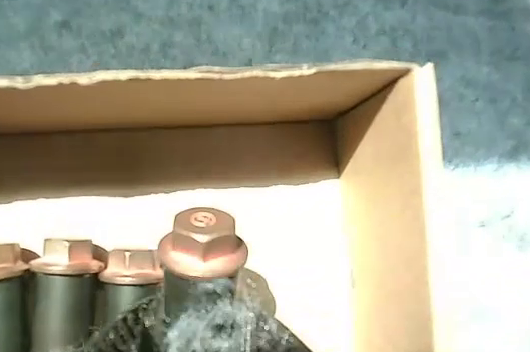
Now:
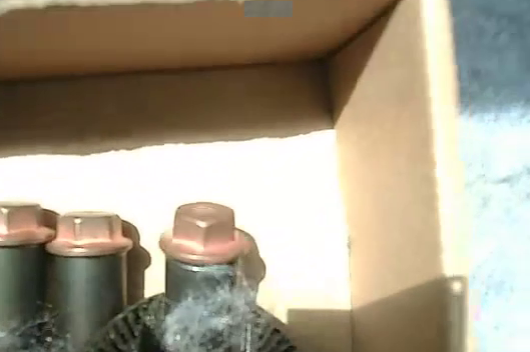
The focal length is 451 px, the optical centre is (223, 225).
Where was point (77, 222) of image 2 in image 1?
[127, 255]
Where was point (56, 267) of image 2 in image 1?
[107, 294]
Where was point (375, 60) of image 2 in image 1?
[375, 127]
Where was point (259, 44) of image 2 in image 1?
[280, 111]
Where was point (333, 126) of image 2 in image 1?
[338, 176]
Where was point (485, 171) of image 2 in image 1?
[467, 215]
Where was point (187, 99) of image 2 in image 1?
[216, 152]
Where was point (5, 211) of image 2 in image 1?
[67, 244]
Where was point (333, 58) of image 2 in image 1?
[338, 120]
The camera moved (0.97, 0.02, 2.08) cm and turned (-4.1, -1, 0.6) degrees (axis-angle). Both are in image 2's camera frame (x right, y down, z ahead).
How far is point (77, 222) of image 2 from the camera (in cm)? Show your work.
Match in image 1: (127, 255)
Lens distortion: small
Without the rotation = (127, 255) rotated by (4.1, 1, -0.6) degrees = (136, 224)
Shift in x = 136 - 77 = 59 px
Pixels from centre = 136 - 223 = -87 px
Depth = (focal length * move right - pixels from centre * move ahead) / shift = (451 * 0.97 - (-87) * 2.08) / 59 = (437.47 - (-180.96)) / 59 = 618.43 / 59 = 10.5 cm
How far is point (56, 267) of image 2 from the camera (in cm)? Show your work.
Match in image 1: (107, 294)
Lens distortion: small
Without the rotation = (107, 294) rotated by (4.1, 1, -0.6) degrees = (117, 262)
Shift in x = 117 - 56 = 61 px
Pixels from centre = 117 - 223 = -106 px
Depth = (focal length * move right - pixels from centre * move ahead) / shift = (451 * 0.97 - (-106) * 2.08) / 61 = (437.47 - (-220.48)) / 61 = 657.95 / 61 = 10.8 cm
